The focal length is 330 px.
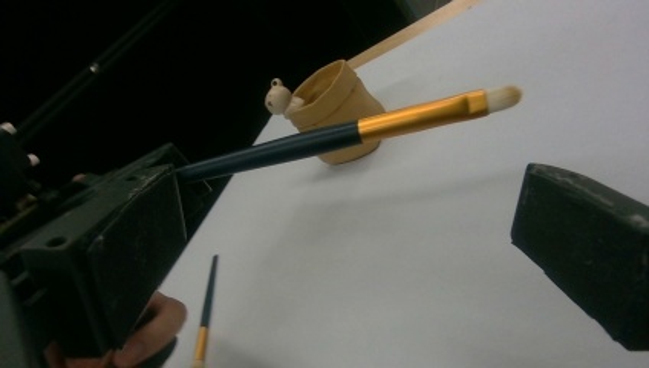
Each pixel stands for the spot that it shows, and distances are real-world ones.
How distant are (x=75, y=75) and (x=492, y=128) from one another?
118.1cm

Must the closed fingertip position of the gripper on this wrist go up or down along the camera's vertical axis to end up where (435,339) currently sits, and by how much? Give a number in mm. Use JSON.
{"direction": "down", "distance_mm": 74}

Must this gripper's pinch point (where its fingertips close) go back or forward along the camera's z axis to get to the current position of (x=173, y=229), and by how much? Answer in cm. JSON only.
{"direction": "back", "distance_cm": 3.0}

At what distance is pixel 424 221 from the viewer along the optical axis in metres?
0.226

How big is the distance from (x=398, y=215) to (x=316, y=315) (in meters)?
0.094

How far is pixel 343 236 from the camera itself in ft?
0.904

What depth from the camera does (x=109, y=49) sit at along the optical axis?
3.427 feet

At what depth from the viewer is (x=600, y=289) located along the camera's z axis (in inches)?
2.63

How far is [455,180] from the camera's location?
23.1 cm

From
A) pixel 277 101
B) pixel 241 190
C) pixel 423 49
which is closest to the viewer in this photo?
pixel 277 101

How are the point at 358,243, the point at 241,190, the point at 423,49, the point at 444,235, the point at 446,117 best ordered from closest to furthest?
the point at 446,117 → the point at 444,235 → the point at 358,243 → the point at 423,49 → the point at 241,190

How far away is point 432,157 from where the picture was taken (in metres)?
0.262

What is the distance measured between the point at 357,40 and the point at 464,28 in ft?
3.752

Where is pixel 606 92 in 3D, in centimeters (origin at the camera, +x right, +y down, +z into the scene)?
(16.4, -5.3, 19.2)

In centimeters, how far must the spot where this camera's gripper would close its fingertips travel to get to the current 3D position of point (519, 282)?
10.7

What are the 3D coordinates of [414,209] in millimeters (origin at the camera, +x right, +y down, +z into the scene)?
(65, 18, 240)

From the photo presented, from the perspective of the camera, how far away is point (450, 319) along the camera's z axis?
0.172 metres

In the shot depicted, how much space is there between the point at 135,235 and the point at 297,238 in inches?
10.21

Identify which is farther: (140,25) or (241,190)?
(140,25)

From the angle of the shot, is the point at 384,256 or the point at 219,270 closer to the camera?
the point at 384,256

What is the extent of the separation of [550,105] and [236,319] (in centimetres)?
30.3

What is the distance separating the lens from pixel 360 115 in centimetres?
30.9

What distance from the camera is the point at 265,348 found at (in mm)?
255

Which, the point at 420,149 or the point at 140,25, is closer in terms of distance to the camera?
the point at 420,149

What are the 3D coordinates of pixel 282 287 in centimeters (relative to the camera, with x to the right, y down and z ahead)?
(-3.6, 9.0, 28.8)

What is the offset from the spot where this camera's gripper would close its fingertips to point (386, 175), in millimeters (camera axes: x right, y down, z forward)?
(45, -14, 174)

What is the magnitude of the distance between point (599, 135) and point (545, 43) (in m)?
0.113
